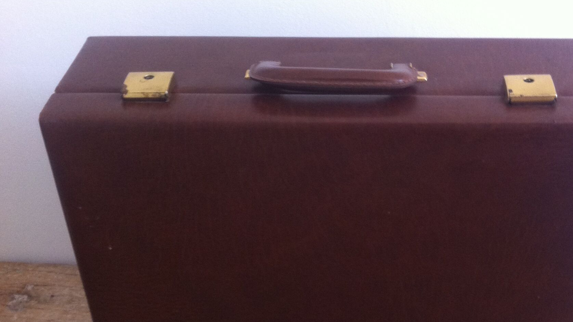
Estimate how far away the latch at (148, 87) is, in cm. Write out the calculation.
Endpoints: (122, 85), (170, 85)
Real size ≈ 3.8 cm
Size in pixels = 170 − 122 = 48 px
Focal length ≈ 900 px
Distance = focal length × real size ÷ size in pixels = 900 × 3.8 ÷ 48 = 71.2 cm
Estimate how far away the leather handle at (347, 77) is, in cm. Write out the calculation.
Endpoints: (244, 76), (426, 80)
Real size ≈ 14.4 cm
Size in pixels = √((426 − 244)² + (80 − 76)²) = 182 px
Distance = focal length × real size ÷ size in pixels = 900 × 14.4 ÷ 182 = 71.2 cm
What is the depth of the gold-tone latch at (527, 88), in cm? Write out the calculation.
Endpoints: (505, 89), (555, 88)
Real size ≈ 3.9 cm
Size in pixels = √((555 − 505)² + (89 − 88)²) = 50 px
Distance = focal length × real size ÷ size in pixels = 900 × 3.9 ÷ 50 = 70.2 cm
